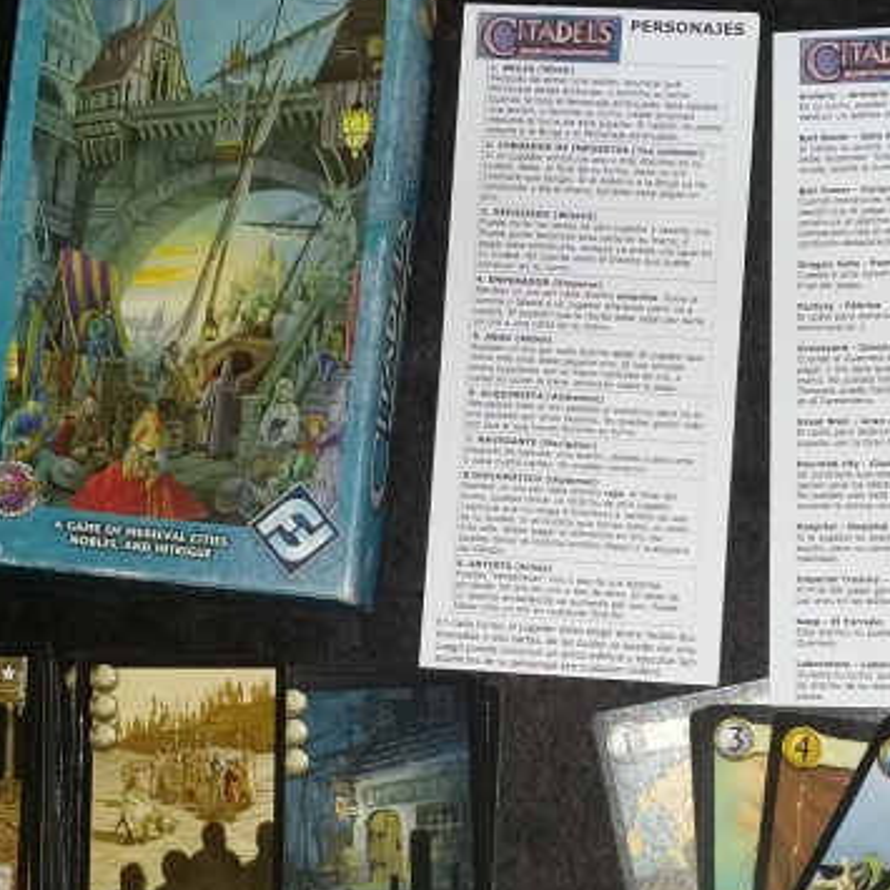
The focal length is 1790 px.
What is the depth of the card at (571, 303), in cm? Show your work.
Endpoints: (610, 7), (567, 676)
Real span ≈ 18.8 cm
Span in pixels = √((610 - 567)² + (676 - 7)²) = 670 px
Distance = focal length · real span / span in pixels = 1790 · 18.8 / 670 = 50.2 cm
